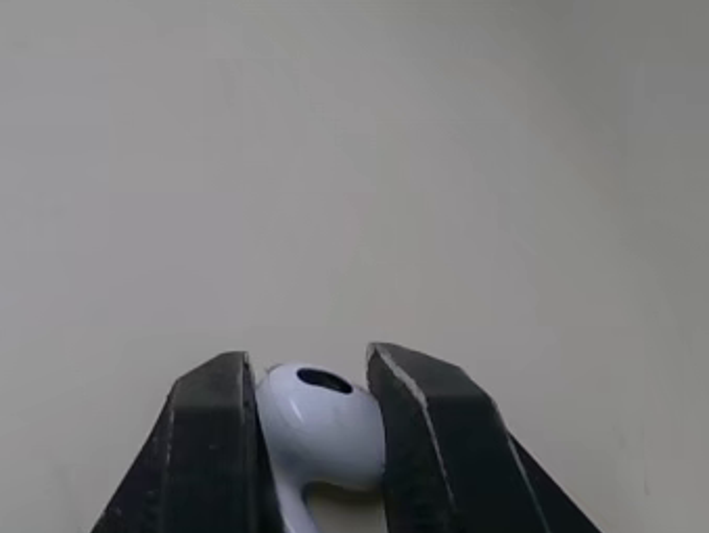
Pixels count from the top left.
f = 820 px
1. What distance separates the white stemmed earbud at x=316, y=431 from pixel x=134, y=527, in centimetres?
2.4 cm
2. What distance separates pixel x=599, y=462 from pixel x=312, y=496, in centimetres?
3.5 cm
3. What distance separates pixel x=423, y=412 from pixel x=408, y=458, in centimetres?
0.6 cm
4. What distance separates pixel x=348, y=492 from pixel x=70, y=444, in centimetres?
3.3 cm
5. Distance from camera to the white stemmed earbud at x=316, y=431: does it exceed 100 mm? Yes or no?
No
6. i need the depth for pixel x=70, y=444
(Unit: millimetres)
92 mm
